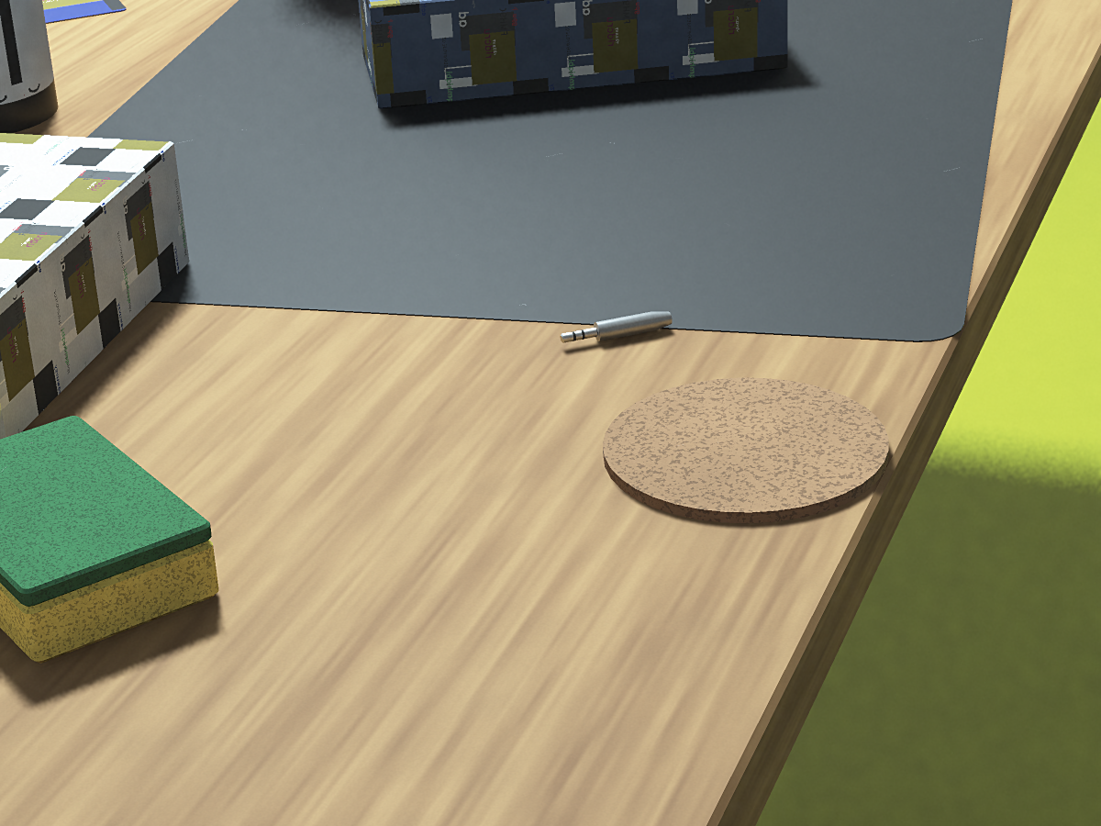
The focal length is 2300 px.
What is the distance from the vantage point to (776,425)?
2.565ft

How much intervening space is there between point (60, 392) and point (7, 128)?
0.292m

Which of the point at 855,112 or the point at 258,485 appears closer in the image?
the point at 258,485

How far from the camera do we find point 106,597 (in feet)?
2.237

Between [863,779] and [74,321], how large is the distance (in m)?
1.034

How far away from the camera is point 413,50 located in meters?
1.082

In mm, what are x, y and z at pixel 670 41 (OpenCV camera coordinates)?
(57, -178, 1101)

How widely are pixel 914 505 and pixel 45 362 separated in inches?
54.44

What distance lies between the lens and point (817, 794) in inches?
67.94

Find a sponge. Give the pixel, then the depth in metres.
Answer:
(91,541), 0.689 metres

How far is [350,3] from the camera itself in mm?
1246

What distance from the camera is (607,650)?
0.671 m

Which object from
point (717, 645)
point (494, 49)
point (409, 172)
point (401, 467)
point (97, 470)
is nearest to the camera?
point (717, 645)

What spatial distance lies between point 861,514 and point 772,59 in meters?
0.431

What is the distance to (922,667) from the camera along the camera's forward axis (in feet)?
6.131

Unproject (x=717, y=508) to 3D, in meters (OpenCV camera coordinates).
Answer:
(0.053, 0.031, 0.733)

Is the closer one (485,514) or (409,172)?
(485,514)

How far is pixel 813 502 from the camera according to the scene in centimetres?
73.4
